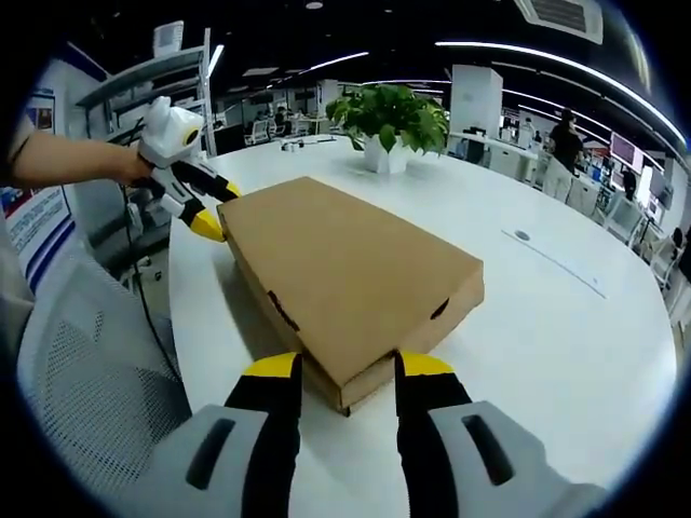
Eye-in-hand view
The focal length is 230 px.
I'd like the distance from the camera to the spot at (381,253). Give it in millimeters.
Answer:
171mm
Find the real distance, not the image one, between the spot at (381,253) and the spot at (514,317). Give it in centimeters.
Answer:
20.7cm
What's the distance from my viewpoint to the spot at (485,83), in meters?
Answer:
3.222m
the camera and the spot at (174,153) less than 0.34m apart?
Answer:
yep
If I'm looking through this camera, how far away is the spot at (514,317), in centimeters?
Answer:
22.1cm
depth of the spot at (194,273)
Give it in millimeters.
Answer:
302mm
